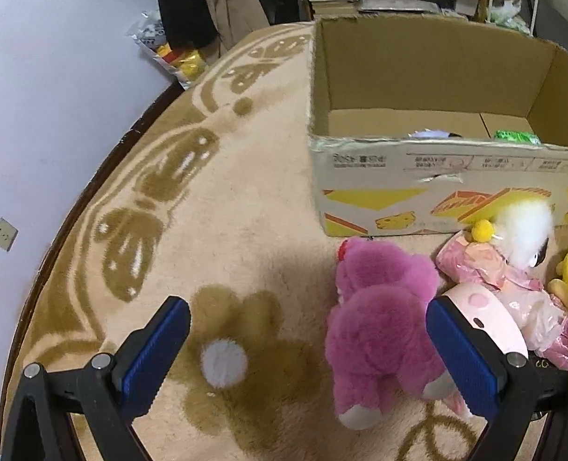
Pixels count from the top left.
> Which is the more faraway one, the surface at (x=248, y=240) or the surface at (x=347, y=306)?
The surface at (x=248, y=240).
> farther from camera: the surface at (x=332, y=23) or the surface at (x=376, y=458)?
The surface at (x=332, y=23).
> Determine whether the surface at (x=528, y=80) is positioned at a distance of less than 10 centimeters from the camera.
No.
> What is the depth value of the surface at (x=217, y=198) in cm?
Around 26.1 centimeters.
> Tell me how far into the scene the surface at (x=240, y=278) sits, measured from the camera. (Unit: cm)
Around 22.1 centimeters.
> In three-dimensional space, how far apart are the surface at (x=332, y=23) and the surface at (x=248, y=240) in cm?
Around 19.2 centimeters.
